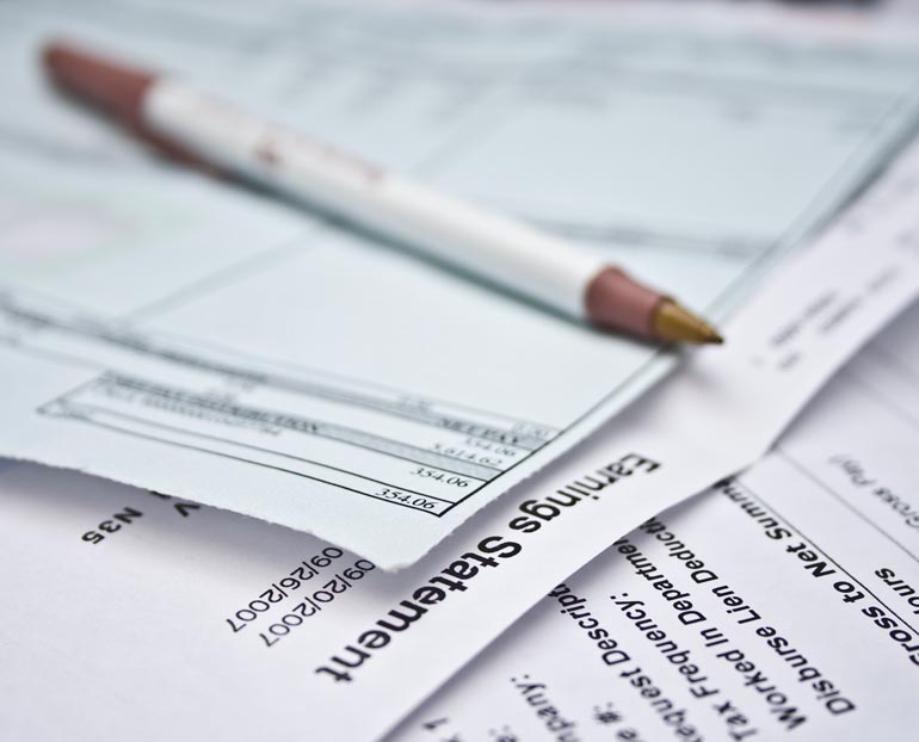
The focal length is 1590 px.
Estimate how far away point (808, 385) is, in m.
0.230
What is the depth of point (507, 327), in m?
0.244
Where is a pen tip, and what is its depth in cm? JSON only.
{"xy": [683, 326], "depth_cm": 22.7}
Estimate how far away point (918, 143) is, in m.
0.290
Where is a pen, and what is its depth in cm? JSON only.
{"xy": [374, 199], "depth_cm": 26.8}
